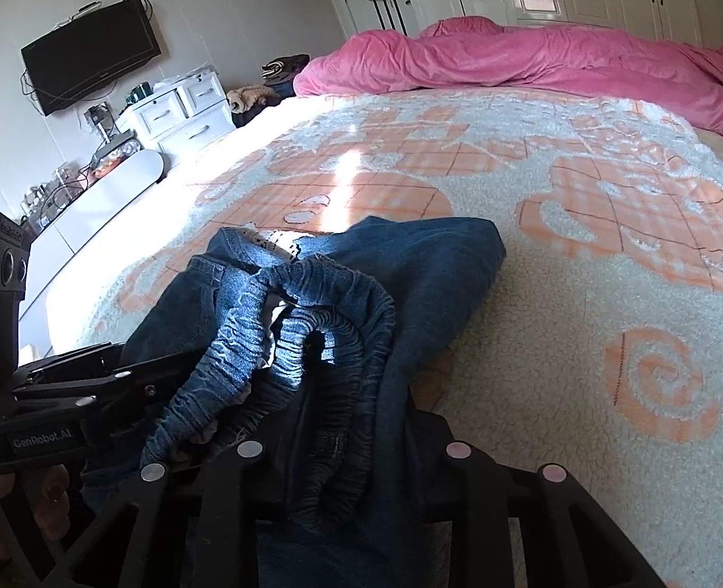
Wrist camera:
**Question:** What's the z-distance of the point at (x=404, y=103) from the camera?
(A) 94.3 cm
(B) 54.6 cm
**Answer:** B

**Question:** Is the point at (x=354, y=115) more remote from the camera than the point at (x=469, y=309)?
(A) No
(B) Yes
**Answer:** B

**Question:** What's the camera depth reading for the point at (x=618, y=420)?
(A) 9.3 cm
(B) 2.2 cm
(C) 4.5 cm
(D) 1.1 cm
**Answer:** A

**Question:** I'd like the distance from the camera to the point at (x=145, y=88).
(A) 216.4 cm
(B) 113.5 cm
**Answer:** B

